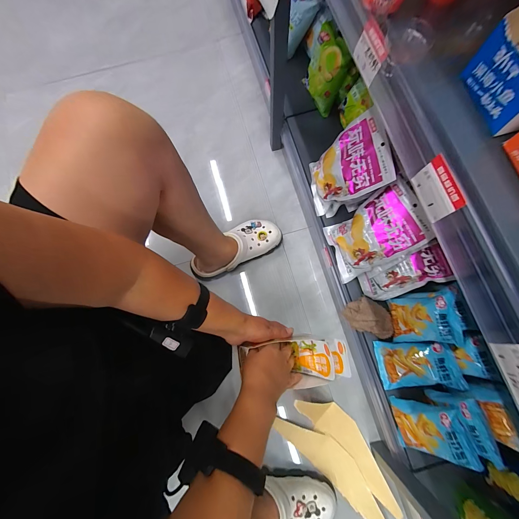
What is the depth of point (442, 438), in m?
0.46
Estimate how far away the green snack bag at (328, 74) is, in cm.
66.3
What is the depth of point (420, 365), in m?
0.51
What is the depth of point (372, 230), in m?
0.55
